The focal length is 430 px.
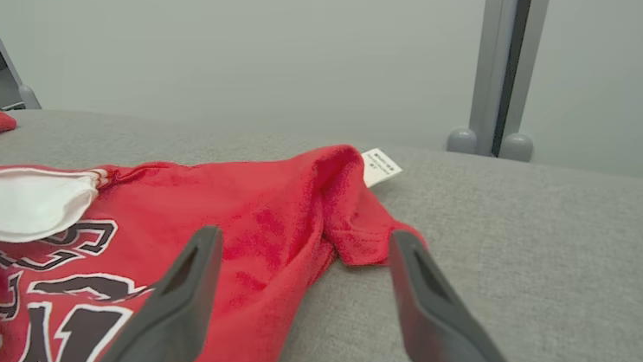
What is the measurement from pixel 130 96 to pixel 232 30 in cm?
30.0

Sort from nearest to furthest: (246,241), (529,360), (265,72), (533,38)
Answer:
(529,360)
(246,241)
(533,38)
(265,72)

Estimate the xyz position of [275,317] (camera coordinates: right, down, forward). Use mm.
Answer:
(-17, 49, 147)

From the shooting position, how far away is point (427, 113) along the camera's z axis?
59.2 cm

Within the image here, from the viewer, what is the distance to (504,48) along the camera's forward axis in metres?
0.520

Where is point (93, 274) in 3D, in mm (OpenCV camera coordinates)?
(-116, 47, 208)

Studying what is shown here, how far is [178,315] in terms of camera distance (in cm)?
7.6

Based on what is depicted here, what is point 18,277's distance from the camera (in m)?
0.205

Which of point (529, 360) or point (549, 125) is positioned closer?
point (529, 360)

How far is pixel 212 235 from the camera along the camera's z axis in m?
0.098

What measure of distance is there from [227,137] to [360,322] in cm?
24.5

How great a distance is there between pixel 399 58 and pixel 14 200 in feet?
1.519

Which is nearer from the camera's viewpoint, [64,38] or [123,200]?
[123,200]

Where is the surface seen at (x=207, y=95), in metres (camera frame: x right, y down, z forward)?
(-0.197, -0.146, 0.736)

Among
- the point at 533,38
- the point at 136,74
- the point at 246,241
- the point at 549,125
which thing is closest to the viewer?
the point at 246,241

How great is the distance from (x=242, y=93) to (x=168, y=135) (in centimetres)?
32.6

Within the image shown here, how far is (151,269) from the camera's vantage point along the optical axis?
0.209 meters

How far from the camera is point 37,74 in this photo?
908mm

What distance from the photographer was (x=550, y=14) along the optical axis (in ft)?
1.574

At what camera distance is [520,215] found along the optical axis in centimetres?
24.7

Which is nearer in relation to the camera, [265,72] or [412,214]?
[412,214]

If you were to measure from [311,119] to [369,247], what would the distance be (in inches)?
19.16

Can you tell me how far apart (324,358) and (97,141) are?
0.321 meters
